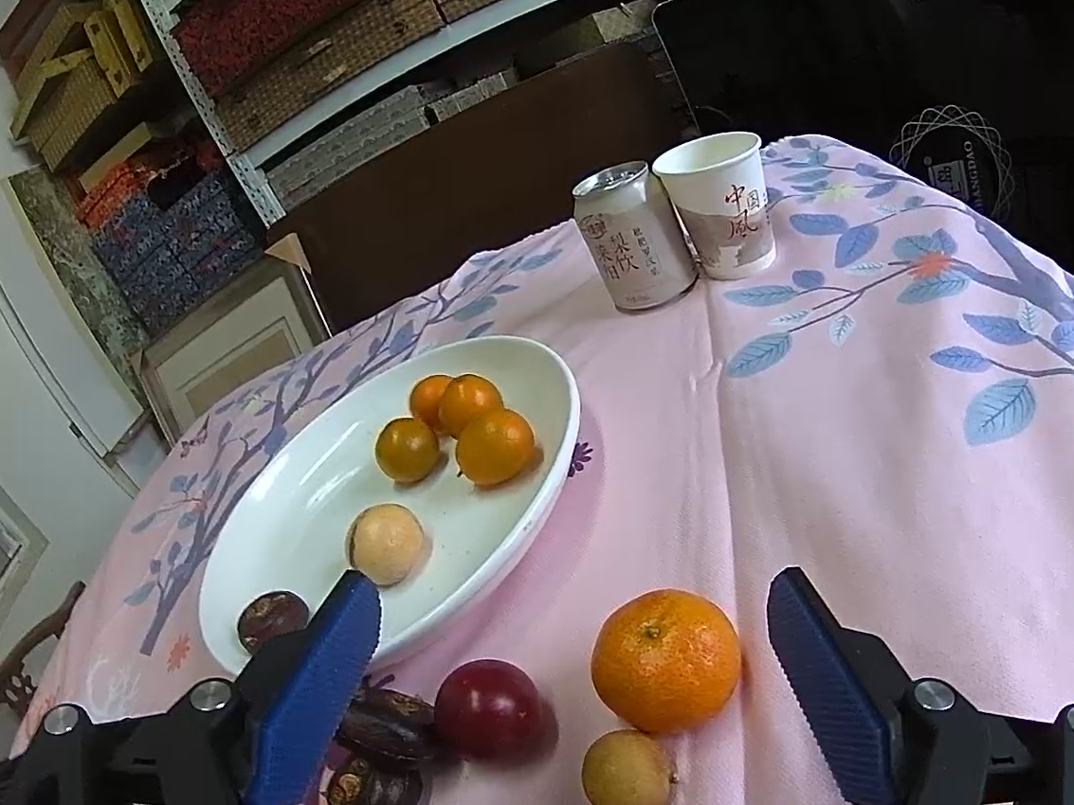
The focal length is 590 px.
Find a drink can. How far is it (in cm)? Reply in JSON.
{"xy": [622, 210], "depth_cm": 35.0}
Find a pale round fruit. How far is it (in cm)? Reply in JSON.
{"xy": [628, 770], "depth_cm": 14.7}
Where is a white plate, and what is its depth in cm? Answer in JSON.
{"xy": [285, 530], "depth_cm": 35.3}
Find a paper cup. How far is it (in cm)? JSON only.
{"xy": [712, 176], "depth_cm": 31.9}
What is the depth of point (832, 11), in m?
0.783
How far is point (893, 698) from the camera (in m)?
0.070
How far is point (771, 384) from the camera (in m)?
0.272
